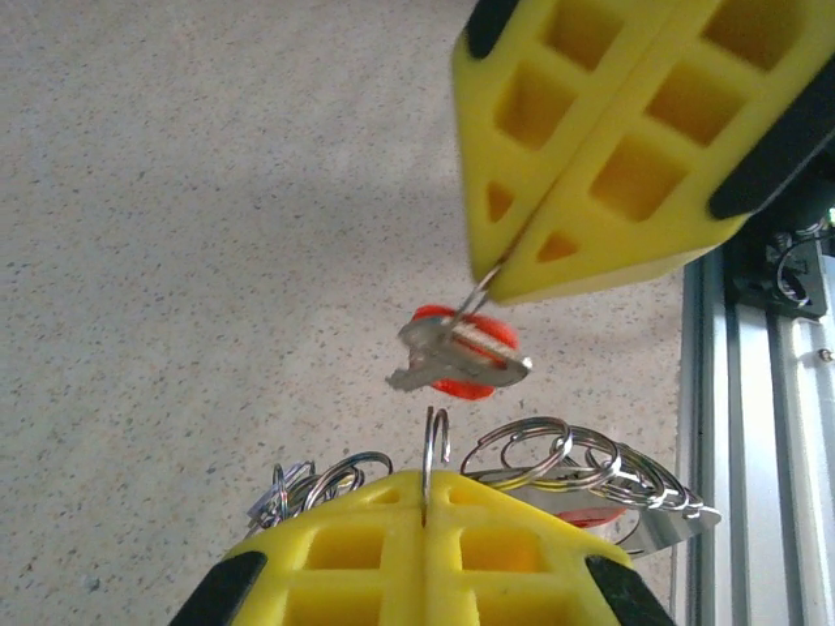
Prompt: Determine the axial distance between the fingertips and the red tag at <466, 389>. I need it in mm.
Response: 21

Prompt: From the wrist cam's point of view, where is the red tag at <466, 389> relative to the gripper's aim, horizontally and vertically? I need it in mm. Positive means right and down.
Response: (+9, -10)

